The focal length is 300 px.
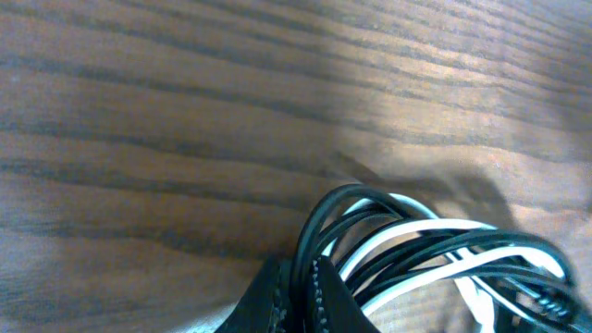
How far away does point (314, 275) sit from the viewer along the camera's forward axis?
80 mm

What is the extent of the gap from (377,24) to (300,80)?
0.123 feet

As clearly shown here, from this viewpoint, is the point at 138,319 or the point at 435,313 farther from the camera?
the point at 435,313

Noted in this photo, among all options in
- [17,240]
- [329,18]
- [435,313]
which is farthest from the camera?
[435,313]

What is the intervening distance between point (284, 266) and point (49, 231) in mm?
62

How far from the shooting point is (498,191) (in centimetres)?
13.9

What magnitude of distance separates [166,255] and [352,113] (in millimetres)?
75

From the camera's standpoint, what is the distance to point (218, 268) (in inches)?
3.58

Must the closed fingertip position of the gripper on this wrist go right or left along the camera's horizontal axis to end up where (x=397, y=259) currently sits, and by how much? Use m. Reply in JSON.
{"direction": "right", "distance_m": 0.034}

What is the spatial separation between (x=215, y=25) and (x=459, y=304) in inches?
5.79

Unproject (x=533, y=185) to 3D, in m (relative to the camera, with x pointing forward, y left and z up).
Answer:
(0.150, -0.119, -0.009)

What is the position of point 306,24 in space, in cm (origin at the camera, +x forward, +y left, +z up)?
(9.6, -0.3, 4.6)

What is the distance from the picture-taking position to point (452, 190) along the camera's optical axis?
12.8 cm

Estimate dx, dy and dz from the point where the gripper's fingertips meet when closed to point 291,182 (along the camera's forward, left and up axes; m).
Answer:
(0.003, 0.001, 0.029)

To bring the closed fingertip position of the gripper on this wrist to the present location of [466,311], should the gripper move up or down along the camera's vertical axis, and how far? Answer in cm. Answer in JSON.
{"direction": "down", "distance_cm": 3.1}

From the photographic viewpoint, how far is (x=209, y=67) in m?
0.086

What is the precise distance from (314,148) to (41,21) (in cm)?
7.8

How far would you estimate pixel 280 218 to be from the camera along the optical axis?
9.8 cm

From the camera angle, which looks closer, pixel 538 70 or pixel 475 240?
pixel 475 240

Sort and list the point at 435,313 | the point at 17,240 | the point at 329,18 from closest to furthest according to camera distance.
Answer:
the point at 17,240
the point at 329,18
the point at 435,313

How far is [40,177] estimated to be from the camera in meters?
0.072

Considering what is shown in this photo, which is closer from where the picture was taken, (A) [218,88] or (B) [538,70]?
(A) [218,88]

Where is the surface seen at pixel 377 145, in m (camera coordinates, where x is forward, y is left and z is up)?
(0.111, -0.029, 0.008)

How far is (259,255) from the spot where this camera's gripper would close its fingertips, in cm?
1.3

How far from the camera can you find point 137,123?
8.0 cm

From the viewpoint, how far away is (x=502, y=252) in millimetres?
103
